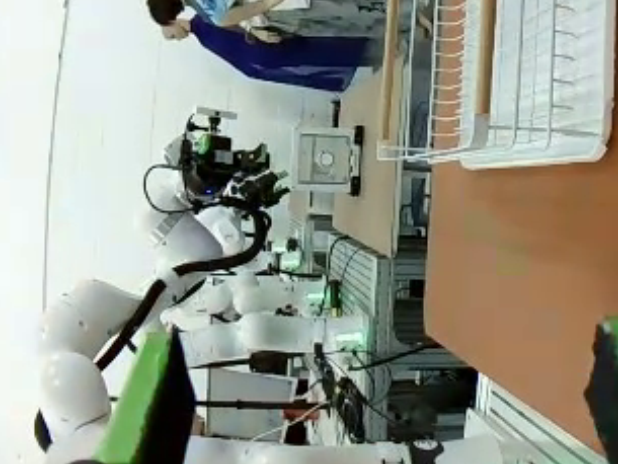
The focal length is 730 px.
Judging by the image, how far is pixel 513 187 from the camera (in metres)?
0.90

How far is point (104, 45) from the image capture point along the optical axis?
468.9 centimetres

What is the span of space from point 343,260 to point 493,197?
1751 mm

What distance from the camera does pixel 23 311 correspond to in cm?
456.7

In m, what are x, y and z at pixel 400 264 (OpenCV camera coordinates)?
(0.268, 0.098, 2.162)

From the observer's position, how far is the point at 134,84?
4.78 meters

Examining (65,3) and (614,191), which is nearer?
(614,191)

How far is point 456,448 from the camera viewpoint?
3.668 ft

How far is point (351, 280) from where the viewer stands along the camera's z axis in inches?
98.78

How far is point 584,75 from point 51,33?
14.776 feet

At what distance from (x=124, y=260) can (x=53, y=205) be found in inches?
23.38

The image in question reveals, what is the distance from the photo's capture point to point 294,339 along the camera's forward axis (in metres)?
2.20

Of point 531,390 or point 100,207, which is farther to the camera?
point 100,207

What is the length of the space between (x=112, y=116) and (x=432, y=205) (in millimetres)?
3886

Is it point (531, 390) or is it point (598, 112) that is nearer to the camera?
point (598, 112)

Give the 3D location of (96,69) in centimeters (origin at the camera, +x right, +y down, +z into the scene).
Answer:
(-144.2, -105.2, 469.0)

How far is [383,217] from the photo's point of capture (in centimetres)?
222.7

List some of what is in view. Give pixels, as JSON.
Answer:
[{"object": "rack", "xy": [511, 15]}]
